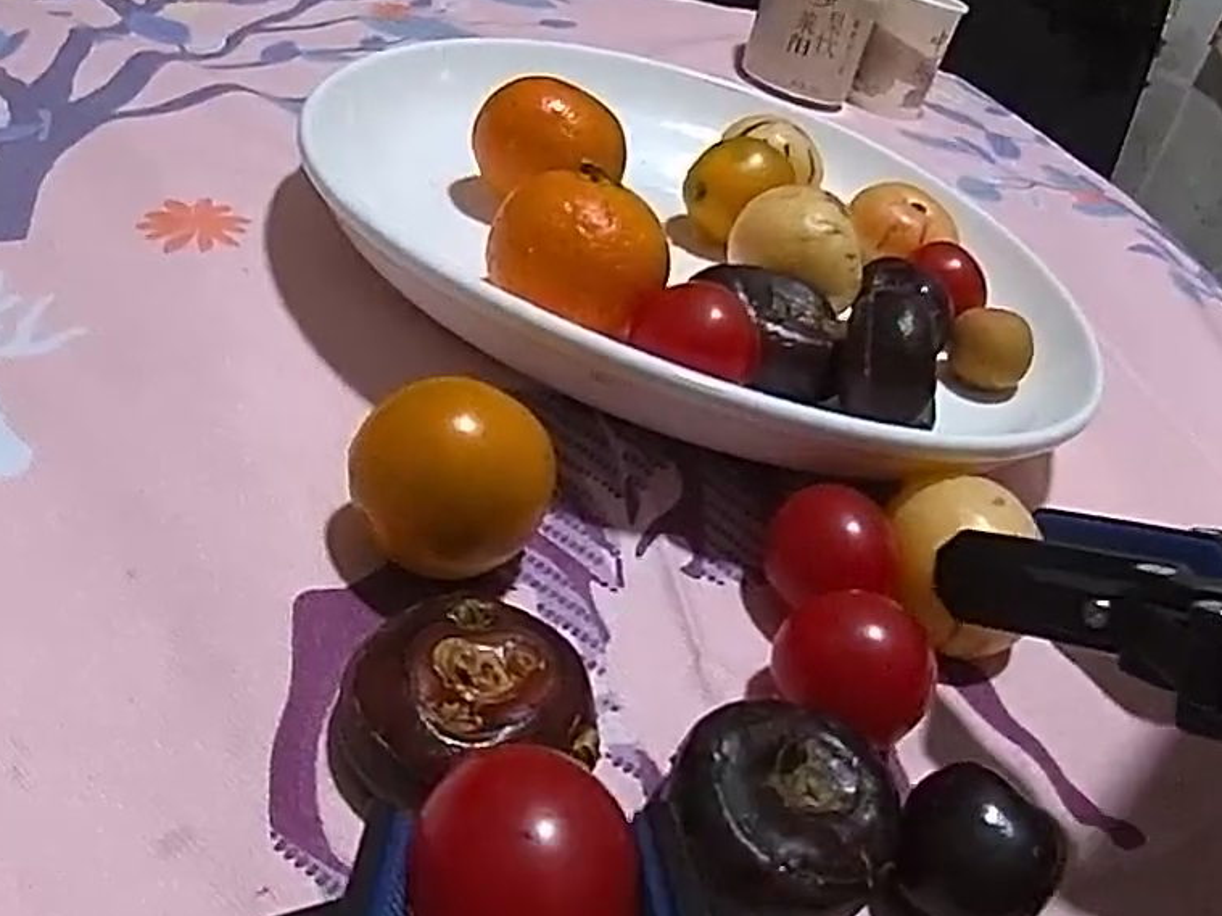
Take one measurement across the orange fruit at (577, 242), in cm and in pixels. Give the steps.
True span ~ 4.4 cm
Edges: (499, 206), (665, 284)
Span in pixels = sqrt((665 - 499)**2 + (284 - 206)**2) = 183 px
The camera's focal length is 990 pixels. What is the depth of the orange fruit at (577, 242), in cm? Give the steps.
Depth = focal length * true span / span in pixels = 990 * 4.4 / 183 = 23.8 cm
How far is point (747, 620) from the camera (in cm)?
20.4
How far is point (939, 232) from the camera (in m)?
0.308
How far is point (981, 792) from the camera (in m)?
0.151
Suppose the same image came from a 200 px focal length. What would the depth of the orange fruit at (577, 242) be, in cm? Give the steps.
Depth = focal length * true span / span in pixels = 200 * 4.4 / 183 = 4.8 cm
